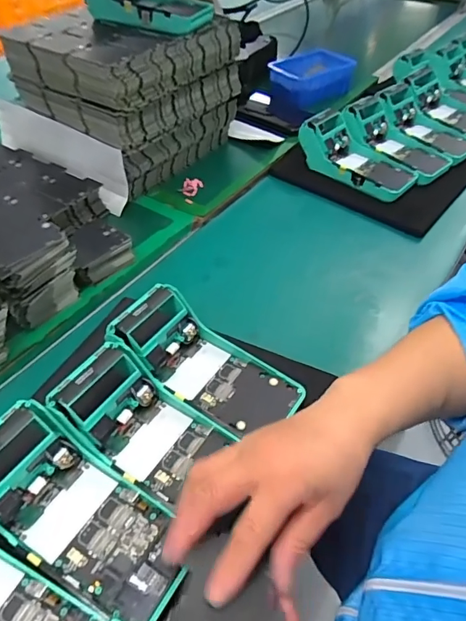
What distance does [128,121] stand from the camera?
53.8 centimetres

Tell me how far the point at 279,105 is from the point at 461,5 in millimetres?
752

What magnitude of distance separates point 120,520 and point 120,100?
425 millimetres

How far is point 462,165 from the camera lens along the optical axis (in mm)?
686

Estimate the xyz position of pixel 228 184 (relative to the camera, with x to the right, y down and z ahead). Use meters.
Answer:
(-0.007, -0.182, 0.667)

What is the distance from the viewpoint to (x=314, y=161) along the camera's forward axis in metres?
0.676

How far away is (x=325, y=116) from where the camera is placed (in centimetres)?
67.5

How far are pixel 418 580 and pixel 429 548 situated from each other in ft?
0.056

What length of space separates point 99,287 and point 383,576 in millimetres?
391

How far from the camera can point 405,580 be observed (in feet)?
0.727

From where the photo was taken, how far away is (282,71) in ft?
2.785

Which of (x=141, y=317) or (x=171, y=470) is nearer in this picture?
(x=171, y=470)

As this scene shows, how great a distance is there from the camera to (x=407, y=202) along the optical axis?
2.083 feet

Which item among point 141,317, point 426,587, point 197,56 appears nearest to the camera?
point 426,587

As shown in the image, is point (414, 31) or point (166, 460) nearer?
point (166, 460)

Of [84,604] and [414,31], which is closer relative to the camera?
[84,604]

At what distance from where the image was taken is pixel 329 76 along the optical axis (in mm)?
844

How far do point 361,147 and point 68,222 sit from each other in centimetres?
43.9

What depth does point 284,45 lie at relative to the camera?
1.153 metres

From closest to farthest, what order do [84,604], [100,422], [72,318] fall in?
[84,604]
[100,422]
[72,318]

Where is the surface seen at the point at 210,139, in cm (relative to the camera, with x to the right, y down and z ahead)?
(-3.3, -25.2, 68.4)

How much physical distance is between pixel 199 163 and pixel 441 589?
24.07 inches

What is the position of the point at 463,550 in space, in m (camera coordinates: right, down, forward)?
(0.112, 0.116, 0.213)
